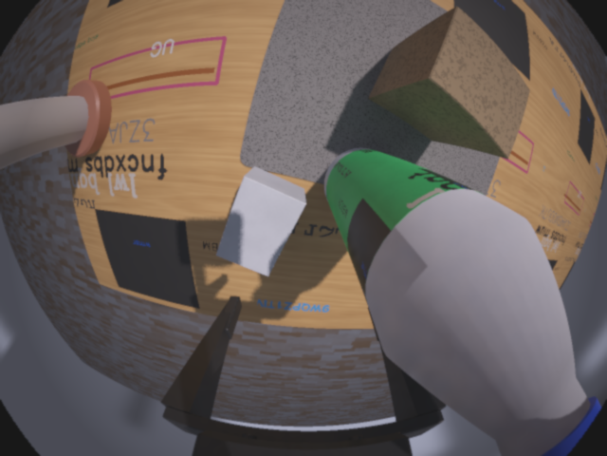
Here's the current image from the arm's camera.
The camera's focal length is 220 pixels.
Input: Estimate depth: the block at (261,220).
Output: Approx. 6.2 inches.
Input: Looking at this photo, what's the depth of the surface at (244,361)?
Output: Approx. 61.4 inches.
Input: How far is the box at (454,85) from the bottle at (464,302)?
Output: Approx. 3.9 inches.
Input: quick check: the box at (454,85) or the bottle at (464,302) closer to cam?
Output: The bottle.
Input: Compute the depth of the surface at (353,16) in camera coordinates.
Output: Approx. 4.7 inches.
